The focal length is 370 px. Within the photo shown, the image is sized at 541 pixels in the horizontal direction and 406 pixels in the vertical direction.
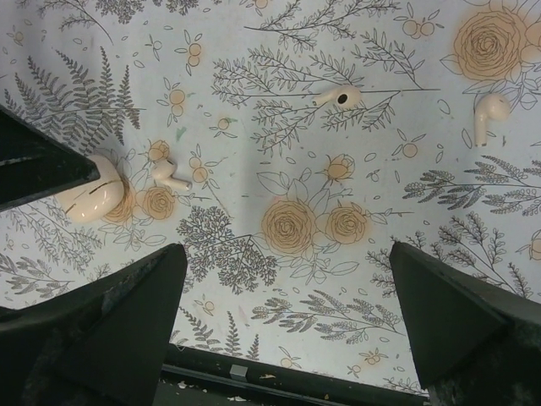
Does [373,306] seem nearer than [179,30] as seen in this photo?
Yes

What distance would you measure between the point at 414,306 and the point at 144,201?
9.13 inches

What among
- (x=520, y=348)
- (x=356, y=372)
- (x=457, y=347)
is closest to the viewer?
(x=520, y=348)

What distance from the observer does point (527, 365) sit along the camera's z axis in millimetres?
62

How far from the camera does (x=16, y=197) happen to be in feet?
0.683

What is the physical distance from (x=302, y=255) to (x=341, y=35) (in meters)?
0.152

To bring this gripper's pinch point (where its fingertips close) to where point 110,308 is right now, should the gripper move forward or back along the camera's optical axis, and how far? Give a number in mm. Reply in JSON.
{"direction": "back", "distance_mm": 59}

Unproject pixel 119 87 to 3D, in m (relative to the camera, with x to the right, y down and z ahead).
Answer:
(-0.118, -0.090, 0.292)

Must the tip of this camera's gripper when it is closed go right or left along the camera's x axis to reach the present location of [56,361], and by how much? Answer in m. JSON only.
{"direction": "left", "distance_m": 0.048}

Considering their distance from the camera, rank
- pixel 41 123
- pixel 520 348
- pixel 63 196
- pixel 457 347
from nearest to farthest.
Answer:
1. pixel 520 348
2. pixel 457 347
3. pixel 63 196
4. pixel 41 123

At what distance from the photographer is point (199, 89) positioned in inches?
10.74

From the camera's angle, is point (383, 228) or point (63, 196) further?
point (63, 196)

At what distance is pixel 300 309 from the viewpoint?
0.266 metres

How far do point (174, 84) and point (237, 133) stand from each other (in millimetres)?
62

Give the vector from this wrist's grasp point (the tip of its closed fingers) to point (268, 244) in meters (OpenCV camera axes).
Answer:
(-0.009, 0.011, 0.120)

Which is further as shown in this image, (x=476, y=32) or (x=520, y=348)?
(x=476, y=32)

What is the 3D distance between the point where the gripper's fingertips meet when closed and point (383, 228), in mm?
117

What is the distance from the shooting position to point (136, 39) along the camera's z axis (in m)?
0.284

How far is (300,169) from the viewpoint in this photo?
256mm

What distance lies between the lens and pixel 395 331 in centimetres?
24.7

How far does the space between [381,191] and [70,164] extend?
0.203m

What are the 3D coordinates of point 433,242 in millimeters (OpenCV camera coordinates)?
(107, 26, 235)

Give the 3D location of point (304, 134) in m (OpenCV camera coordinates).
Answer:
(0.024, -0.047, 0.253)

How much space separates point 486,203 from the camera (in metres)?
0.223

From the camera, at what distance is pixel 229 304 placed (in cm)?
28.3

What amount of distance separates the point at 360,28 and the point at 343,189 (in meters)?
0.105

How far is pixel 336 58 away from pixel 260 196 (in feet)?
0.352
